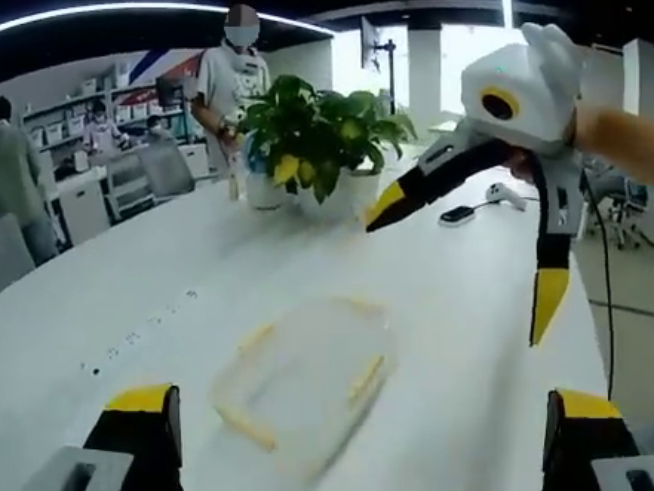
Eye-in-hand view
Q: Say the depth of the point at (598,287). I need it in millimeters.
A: 1569 millimeters from the camera.
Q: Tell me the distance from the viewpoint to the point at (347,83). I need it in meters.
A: Approximately 5.726 meters.
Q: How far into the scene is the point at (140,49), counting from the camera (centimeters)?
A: I'd estimate 427.7 centimeters.
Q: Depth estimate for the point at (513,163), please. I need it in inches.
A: Somewhere near 8.8 inches.
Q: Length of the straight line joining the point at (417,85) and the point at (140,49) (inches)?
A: I'd say 206.6 inches.
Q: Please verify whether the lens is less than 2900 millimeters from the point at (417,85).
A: no
